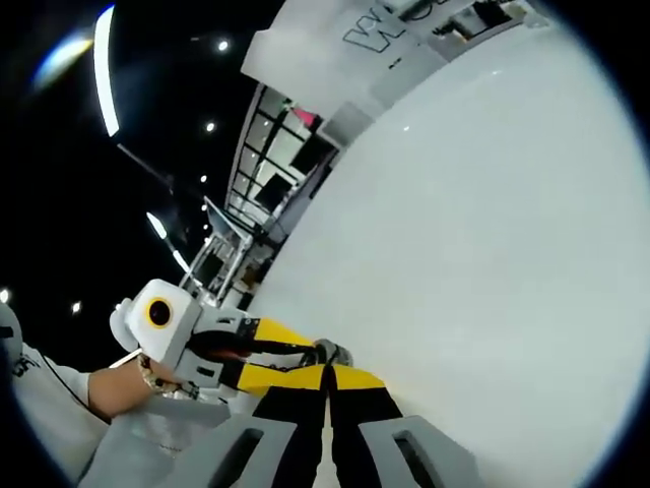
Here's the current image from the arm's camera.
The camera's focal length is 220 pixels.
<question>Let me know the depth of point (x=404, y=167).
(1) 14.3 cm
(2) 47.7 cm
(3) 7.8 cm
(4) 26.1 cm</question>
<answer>(4) 26.1 cm</answer>
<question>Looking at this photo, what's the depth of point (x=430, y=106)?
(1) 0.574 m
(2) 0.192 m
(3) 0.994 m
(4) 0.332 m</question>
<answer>(4) 0.332 m</answer>
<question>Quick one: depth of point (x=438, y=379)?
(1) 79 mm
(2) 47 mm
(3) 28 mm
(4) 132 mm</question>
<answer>(1) 79 mm</answer>
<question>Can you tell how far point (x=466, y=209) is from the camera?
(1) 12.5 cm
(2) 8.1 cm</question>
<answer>(1) 12.5 cm</answer>
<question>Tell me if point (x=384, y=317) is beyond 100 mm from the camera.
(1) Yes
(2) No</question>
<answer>(1) Yes</answer>
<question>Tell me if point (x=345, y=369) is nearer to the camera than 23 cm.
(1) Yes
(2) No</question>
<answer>(1) Yes</answer>
